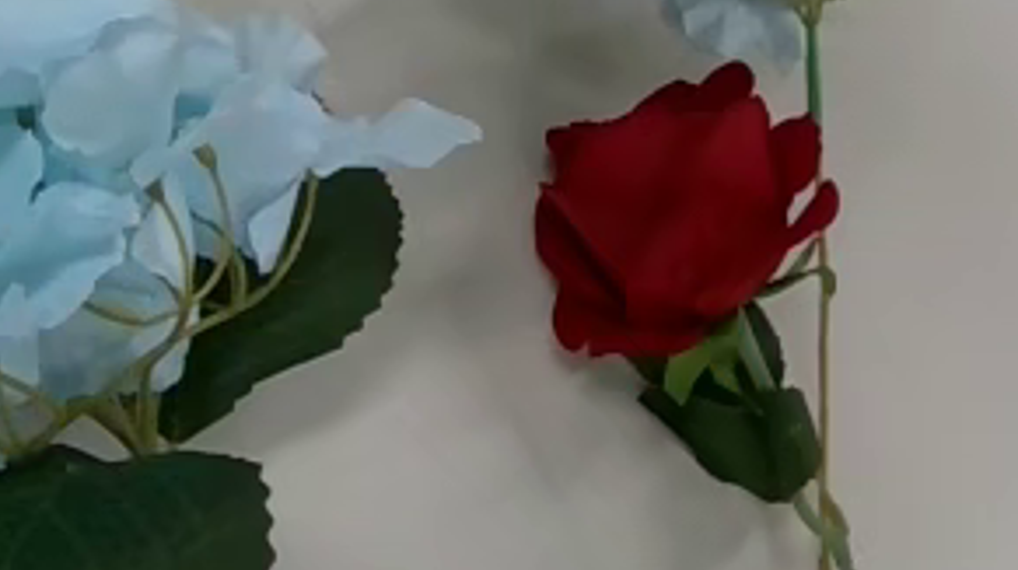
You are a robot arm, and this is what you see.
the small red artificial rose at pixel (673, 218) grasp width:
8 centimetres.
the hydrangea at pixel (29, 155) distance to camera:
25 centimetres.
